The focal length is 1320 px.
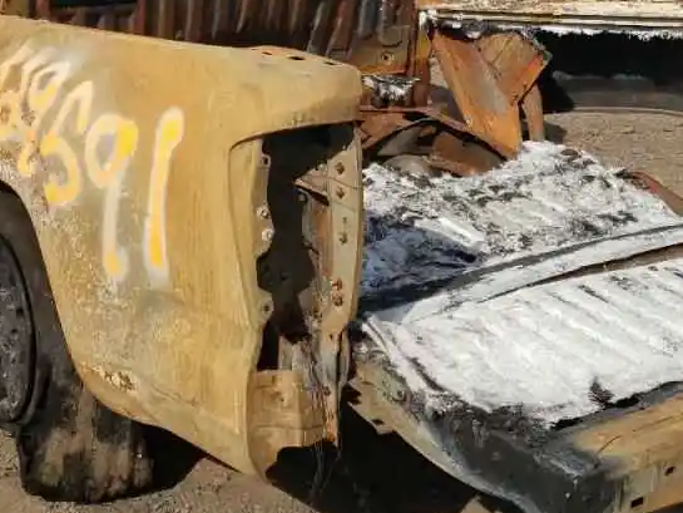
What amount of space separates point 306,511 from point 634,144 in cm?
397

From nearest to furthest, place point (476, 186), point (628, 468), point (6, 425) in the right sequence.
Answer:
point (628, 468), point (6, 425), point (476, 186)

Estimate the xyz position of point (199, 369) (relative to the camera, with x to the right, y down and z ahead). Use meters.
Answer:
(-0.28, 0.22, 2.63)

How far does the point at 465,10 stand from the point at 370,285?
1.56 m

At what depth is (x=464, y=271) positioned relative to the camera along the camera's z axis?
3.34 m

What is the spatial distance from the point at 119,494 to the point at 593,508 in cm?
145

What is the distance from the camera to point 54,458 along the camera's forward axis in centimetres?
327

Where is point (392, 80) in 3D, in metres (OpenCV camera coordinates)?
(0.18, -0.61, 4.56)

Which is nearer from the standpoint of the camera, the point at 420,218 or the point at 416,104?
the point at 420,218

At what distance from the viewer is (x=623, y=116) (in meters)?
7.60

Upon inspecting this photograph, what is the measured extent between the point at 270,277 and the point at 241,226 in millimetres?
158

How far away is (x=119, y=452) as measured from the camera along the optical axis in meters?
3.30

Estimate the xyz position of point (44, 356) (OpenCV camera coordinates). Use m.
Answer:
(-0.71, 0.24, 3.18)

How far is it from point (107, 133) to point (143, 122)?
0.13 meters

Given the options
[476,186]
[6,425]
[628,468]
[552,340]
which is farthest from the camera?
[476,186]

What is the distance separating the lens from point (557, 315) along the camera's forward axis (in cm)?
305

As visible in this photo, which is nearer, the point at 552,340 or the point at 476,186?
the point at 552,340

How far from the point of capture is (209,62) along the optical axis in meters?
2.54

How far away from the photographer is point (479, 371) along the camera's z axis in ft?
8.97

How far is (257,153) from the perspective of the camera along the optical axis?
8.02ft

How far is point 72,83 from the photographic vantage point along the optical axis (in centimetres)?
289

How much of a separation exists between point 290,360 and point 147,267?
35cm
